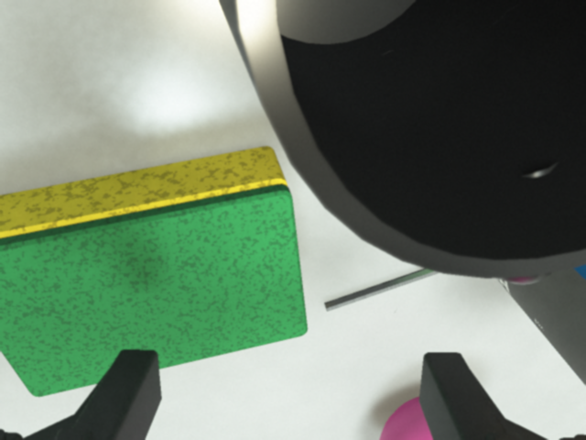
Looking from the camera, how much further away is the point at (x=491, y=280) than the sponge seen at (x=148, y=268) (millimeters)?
~86 mm
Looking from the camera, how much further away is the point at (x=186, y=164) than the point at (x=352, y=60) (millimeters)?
~26 mm
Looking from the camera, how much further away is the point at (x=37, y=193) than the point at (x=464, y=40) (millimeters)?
~35 mm
